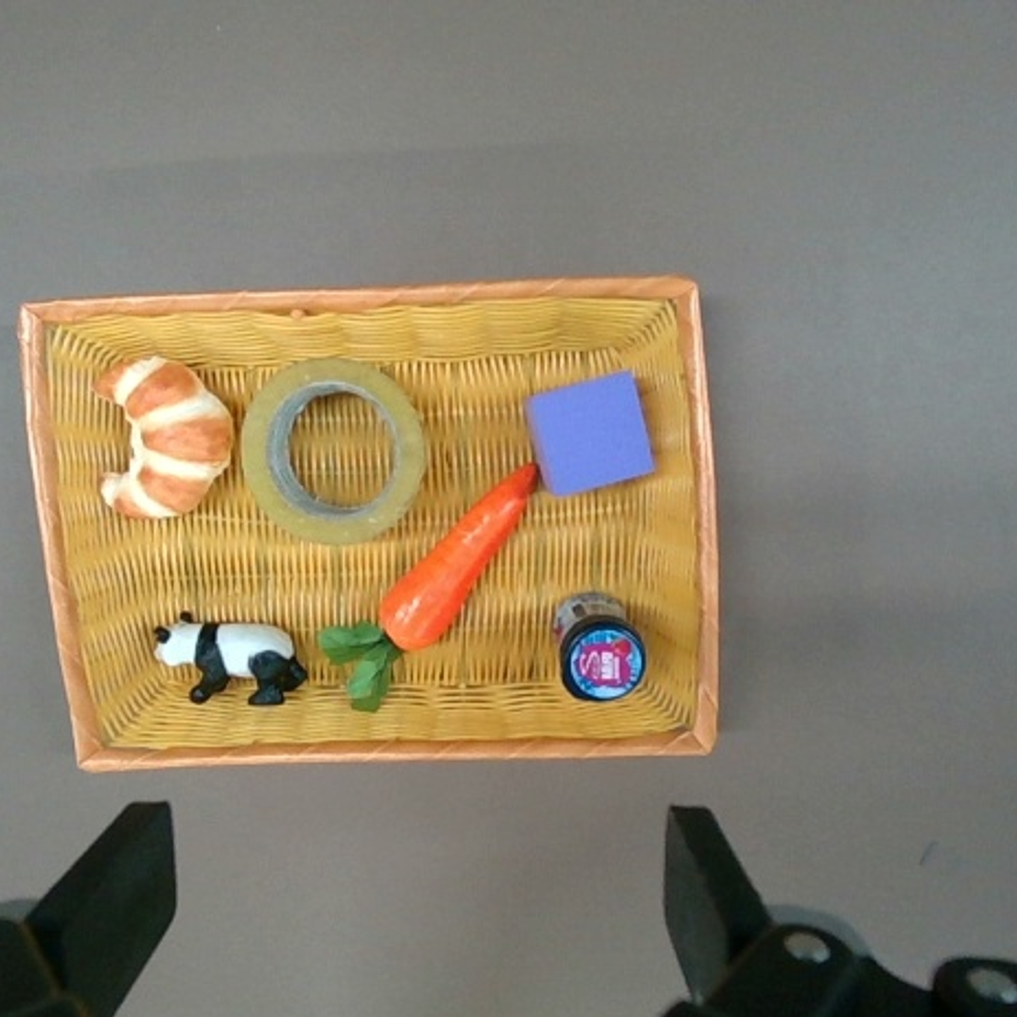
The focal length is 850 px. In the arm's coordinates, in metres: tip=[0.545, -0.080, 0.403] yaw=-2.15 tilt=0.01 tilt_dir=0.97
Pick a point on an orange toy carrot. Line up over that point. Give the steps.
Orange toy carrot: at (418, 609)
Spot straight below the gripper: (462, 585)
Gap right in the image ≈ -0.027 m
Gap up in the image ≈ -0.014 m
Image right, in the arm's axes = (cos(yaw), sin(yaw)) = (cos(-2.15), sin(-2.15)) = (-0.547, -0.837)
Image up, in the arm's axes = (-sin(yaw), cos(yaw)) = (0.837, -0.547)
Move = gap right × image right + gap up × image up = -0.027 × (-0.547, -0.837) + (-0.014) × (0.837, -0.547) = (0.003, 0.030) m
Target = tip + move = (0.545, -0.080) + (0.003, 0.030) = (0.548, -0.050) m
Distance to move = √(0.003² + 0.030²) = 0.030 m
Lined up to begin with (within 0.02 m)? 0.030 ≥ 0.02, so no
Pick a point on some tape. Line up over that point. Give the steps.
Tape: at (337, 526)
Spot straight below the gripper: (462, 585)
Gap right in the image ≈ -0.073 m
Gap up in the image ≈ 0.039 m
Image right, in the arm's axes = (cos(yaw), sin(yaw)) = (cos(-2.15), sin(-2.15)) = (-0.547, -0.837)
Image up, in the arm's axes = (-sin(yaw), cos(yaw)) = (0.837, -0.547)
Move = gap right × image right + gap up × image up = -0.073 × (-0.547, -0.837) + 0.039 × (0.837, -0.547) = (0.073, 0.040) m
Target = tip + move = (0.545, -0.080) + (0.073, 0.040) = (0.618, -0.040) m
Distance to move = √(0.073² + 0.040²) = 0.083 m
Lined up to begin with (within 0.02 m)? 0.083 ≥ 0.02, so no
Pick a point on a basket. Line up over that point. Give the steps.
Basket: at (473, 350)
Spot straight below the gripper: (462, 585)
Gap right in the image ≈ 0.010 m
Gap up in the image ≈ 0.145 m
Image right, in the arm's axes = (cos(yaw), sin(yaw)) = (cos(-2.15), sin(-2.15)) = (-0.547, -0.837)
Image up, in the arm's axes = (-sin(yaw), cos(yaw)) = (0.837, -0.547)
Move = gap right × image right + gap up × image up = 0.010 × (-0.547, -0.837) + 0.145 × (0.837, -0.547) = (0.116, -0.088) m
Target = tip + move = (0.545, -0.080) + (0.116, -0.088) = (0.661, -0.168) m
Distance to move = √(0.116² + (-0.088)²) = 0.146 m
Lined up to begin with (within 0.02 m)? 0.146 ≥ 0.02, so no
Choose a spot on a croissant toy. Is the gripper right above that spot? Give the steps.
Croissant toy: at (181, 422)
Spot straight below the gripper: (462, 585)
Gap right in the image ≈ -0.164 m
Gap up in the image ≈ 0.103 m
Image right, in the arm's axes = (cos(yaw), sin(yaw)) = (cos(-2.15), sin(-2.15)) = (-0.547, -0.837)
Image up, in the arm's axes = (-sin(yaw), cos(yaw)) = (0.837, -0.547)
Move = gap right × image right + gap up × image up = -0.164 × (-0.547, -0.837) + 0.103 × (0.837, -0.547) = (0.176, 0.081) m
Target = tip + move = (0.545, -0.080) + (0.176, 0.081) = (0.721, 0.001) m
Distance to move = √(0.176² + 0.081²) = 0.194 m
Lined up (within 0.02 m)? 0.194 ≥ 0.02, so no
